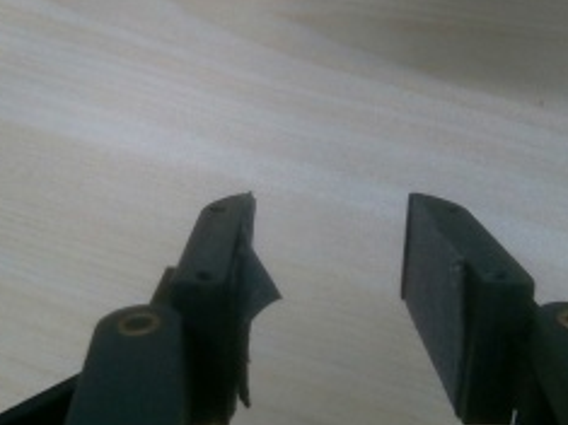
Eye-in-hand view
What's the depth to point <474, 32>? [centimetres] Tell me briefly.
In camera coordinates, point <474, 32> has a depth of 17.5cm.

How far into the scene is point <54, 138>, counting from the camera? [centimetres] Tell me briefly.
Point <54, 138> lies at roughly 18.6cm from the camera.

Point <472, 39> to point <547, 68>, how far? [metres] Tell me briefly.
Going straight from point <472, 39> to point <547, 68> covers 0.026m.

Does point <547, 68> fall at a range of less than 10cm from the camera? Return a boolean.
false

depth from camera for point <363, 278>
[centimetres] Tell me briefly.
The camera is separated from point <363, 278> by 16.3cm.

